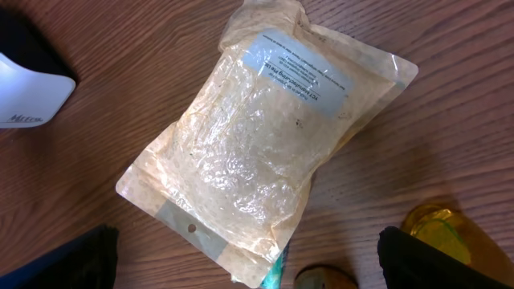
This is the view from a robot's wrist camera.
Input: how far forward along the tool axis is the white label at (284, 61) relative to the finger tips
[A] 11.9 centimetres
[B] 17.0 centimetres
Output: A
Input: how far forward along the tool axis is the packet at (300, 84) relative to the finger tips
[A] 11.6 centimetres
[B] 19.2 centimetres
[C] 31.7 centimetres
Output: A
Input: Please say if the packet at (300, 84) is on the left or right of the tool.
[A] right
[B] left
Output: A
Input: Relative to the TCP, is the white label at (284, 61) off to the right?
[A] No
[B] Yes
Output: B
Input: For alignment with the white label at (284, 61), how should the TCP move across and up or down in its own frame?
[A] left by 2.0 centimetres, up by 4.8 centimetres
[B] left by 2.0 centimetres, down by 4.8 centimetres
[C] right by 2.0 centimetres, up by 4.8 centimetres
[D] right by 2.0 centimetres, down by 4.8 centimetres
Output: C
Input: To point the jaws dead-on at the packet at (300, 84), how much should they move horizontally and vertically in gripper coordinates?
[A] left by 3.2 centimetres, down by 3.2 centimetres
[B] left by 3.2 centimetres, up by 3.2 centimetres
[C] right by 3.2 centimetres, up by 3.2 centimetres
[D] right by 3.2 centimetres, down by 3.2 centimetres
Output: C
